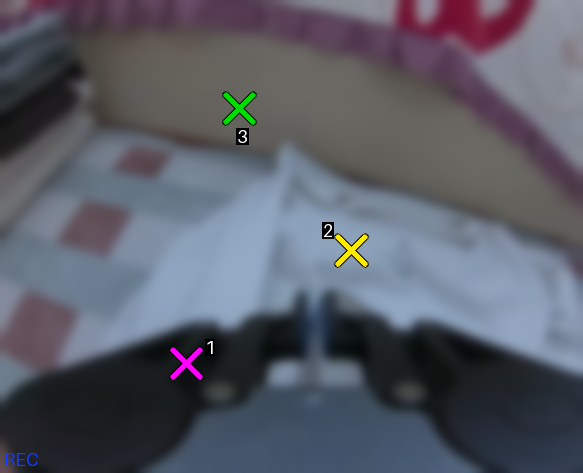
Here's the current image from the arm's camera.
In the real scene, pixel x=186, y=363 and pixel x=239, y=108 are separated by 0.393 metres, point to point.
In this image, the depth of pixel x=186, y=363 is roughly 0.074 metres.
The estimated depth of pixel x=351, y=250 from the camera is 0.362 metres.
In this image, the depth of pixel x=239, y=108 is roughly 0.408 metres.
